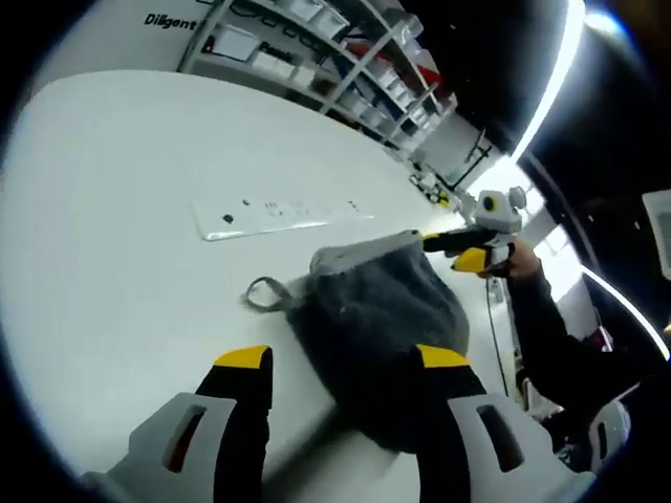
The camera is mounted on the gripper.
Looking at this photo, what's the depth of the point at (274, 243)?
It's roughly 20.6cm from the lens.

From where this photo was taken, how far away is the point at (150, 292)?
It's 10.3cm away.

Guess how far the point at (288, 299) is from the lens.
It's about 17.4cm away.

